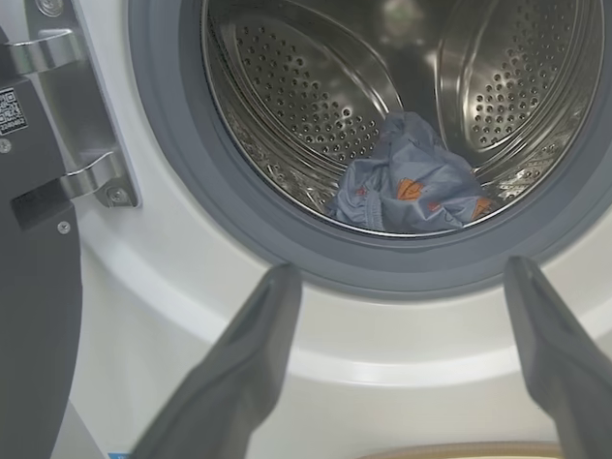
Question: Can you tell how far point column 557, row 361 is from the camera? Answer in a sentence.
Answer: The camera sees point column 557, row 361 at a depth of 72mm.

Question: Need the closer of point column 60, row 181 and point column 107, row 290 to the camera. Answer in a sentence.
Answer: Comparing point column 60, row 181 with point column 107, row 290, the nearer to the camera is point column 60, row 181.

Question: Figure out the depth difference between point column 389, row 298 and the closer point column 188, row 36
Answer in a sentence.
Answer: With point column 188, row 36 set to zero depth, point column 389, row 298 sits at 68mm.

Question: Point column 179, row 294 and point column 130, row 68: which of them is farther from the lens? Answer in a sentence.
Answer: Comparing point column 179, row 294 with point column 130, row 68, the object at greater depth is point column 179, row 294.

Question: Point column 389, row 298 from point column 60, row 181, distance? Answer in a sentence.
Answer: The Euclidean distance from point column 389, row 298 to point column 60, row 181 measures 233mm.

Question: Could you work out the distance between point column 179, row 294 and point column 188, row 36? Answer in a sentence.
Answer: Point column 188, row 36 lies at a distance from point column 179, row 294 of about 192mm.

